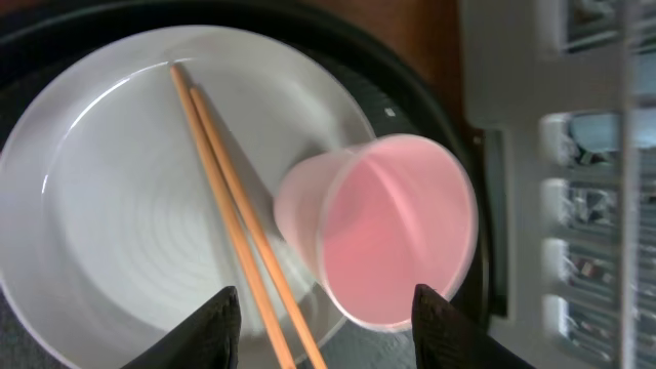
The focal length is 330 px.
**What's the distance between the surface at 31,294 and the surface at 95,86, in millimetres? Roughly is fine.**
About 101 mm

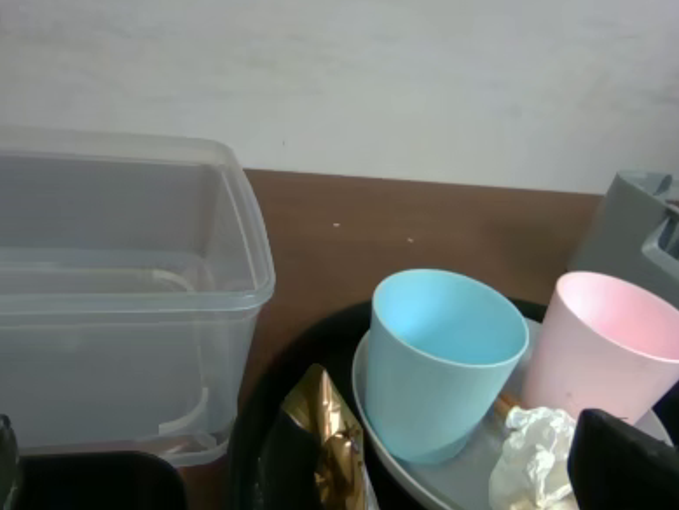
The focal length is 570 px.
**What's the distance between the surface at 84,374 and the surface at 168,128, in millimetres? Roughly is fine.**
About 408 mm

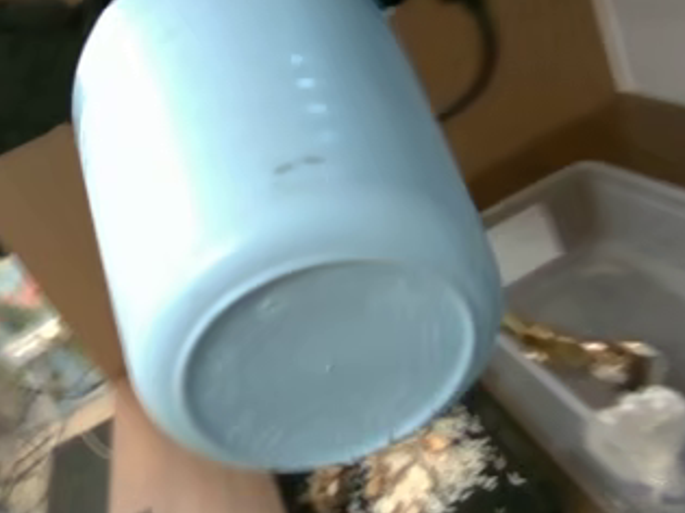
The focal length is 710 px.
**What's the distance between the surface at 679,203 and the surface at 677,488, in millimetres? Roughly is fine.**
About 252 mm

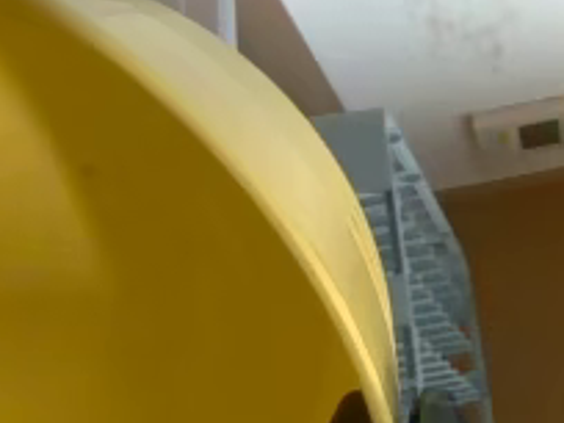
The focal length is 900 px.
**What's the distance between the surface at 360,103 and the surface at 454,252, in millimetres? Roughly is fine.**
About 213 mm

